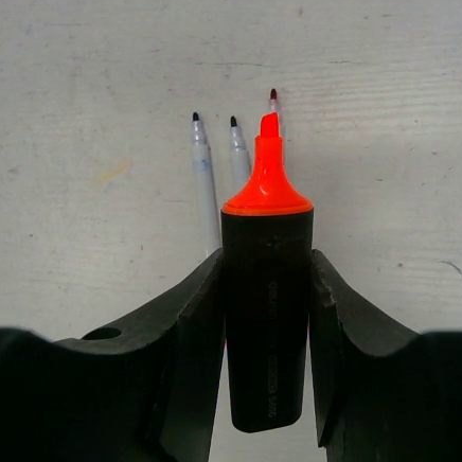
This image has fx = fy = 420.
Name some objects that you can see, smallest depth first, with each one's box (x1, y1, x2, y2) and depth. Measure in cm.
white marker pen: [269, 88, 287, 165]; 20.5 cm
white marker pen: [230, 117, 251, 195]; 21.0 cm
white marker pen: [192, 112, 220, 256]; 22.2 cm

